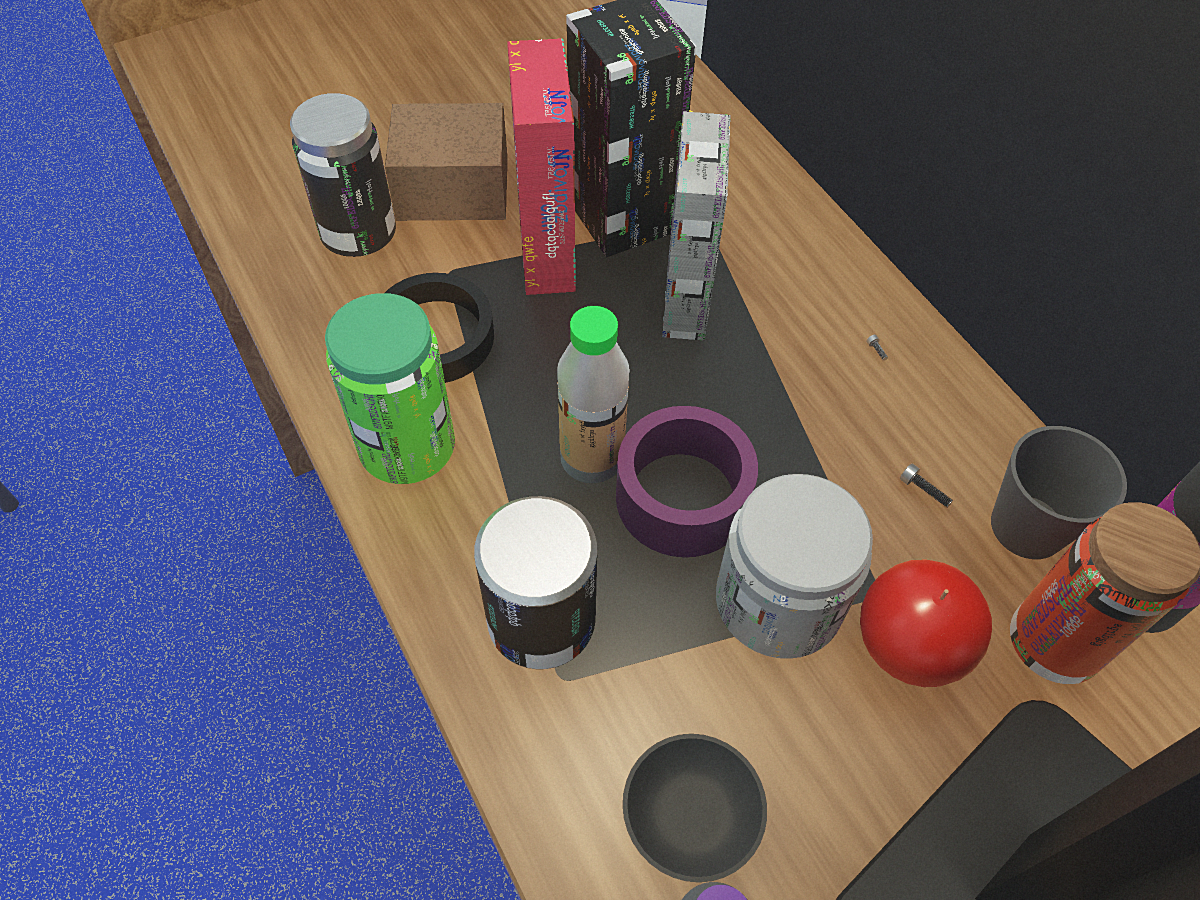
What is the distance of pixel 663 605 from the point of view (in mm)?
722

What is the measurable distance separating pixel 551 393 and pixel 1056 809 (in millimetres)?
452

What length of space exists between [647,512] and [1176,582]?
0.32 meters

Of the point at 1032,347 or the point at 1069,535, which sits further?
the point at 1032,347

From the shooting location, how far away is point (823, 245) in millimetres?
909

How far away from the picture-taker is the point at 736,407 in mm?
814

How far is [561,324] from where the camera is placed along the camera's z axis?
0.86m

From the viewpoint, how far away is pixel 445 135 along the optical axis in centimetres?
88.5

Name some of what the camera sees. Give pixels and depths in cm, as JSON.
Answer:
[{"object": "cup", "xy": [1059, 485], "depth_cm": 74.9}]

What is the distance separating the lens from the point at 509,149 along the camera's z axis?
0.97 meters

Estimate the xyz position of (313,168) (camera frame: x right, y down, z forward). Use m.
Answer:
(-0.222, -0.219, 0.807)

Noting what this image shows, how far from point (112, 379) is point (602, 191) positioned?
1.33m

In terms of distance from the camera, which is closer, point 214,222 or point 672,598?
point 672,598

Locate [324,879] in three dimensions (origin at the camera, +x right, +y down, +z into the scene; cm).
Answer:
(-37.2, 57.9, 140.2)

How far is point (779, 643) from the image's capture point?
0.68 m

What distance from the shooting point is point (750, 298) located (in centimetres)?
87.5

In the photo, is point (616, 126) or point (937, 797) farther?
point (616, 126)

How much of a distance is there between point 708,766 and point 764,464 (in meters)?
0.24
